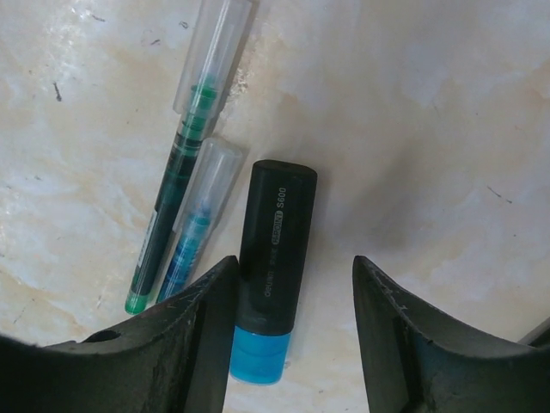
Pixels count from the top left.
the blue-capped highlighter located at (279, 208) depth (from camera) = 5.4 inches
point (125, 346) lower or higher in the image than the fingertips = Lower
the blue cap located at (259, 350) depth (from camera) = 6.4 inches
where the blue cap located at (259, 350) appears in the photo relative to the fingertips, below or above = Below
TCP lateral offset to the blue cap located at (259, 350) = Left by 0.7 inches
